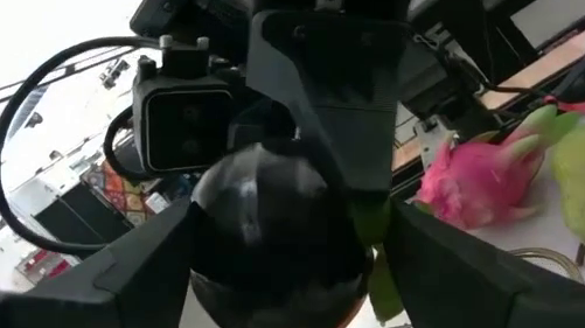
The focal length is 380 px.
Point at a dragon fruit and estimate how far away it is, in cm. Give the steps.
Position in the image: (479, 176)
Endpoints: (493, 144), (519, 219)
Size in the image = sqrt((519 - 493)^2 + (219 - 144)^2) = 79 px
Physical size: about 7.7 cm
Distance = focal length * physical size / size in the image = 380 * 7.7 / 79 = 37.0 cm
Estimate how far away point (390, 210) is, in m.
0.101
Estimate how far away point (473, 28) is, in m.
0.810
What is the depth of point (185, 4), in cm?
21.6
